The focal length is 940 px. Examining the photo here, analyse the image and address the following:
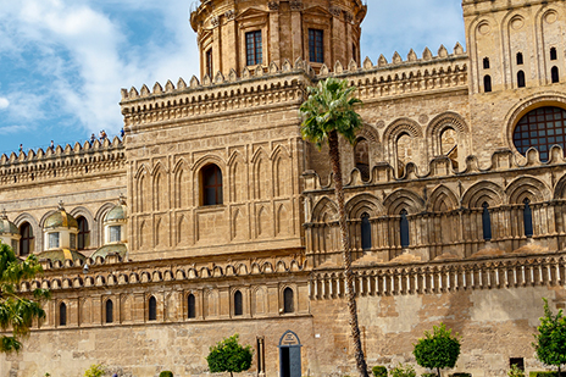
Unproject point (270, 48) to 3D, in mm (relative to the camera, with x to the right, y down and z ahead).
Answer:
(-840, -8964, 60011)

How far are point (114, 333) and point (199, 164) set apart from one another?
11.2m

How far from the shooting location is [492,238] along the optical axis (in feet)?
144

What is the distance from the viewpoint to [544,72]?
49.4 metres

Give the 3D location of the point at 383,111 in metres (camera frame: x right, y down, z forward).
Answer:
(5.59, -4.32, 53.22)

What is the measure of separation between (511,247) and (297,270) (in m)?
10.2

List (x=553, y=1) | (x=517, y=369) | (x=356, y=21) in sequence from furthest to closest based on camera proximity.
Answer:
1. (x=356, y=21)
2. (x=553, y=1)
3. (x=517, y=369)

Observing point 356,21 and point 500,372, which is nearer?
point 500,372

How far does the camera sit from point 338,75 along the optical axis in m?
54.6

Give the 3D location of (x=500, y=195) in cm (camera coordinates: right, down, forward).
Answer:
(993, 32, 4409)

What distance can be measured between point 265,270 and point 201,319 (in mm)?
4261

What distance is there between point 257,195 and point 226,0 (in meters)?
15.7

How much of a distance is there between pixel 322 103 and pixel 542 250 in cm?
1180

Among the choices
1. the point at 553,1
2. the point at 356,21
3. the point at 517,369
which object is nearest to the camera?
the point at 517,369

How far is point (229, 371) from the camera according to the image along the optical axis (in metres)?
44.2

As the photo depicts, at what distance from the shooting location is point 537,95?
49.3 m

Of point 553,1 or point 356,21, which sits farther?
point 356,21

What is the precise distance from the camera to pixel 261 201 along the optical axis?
52.6 m

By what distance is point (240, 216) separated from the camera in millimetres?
52885

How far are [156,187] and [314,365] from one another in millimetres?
15743

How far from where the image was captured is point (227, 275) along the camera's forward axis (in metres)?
47.6

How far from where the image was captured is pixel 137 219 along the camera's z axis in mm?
55319
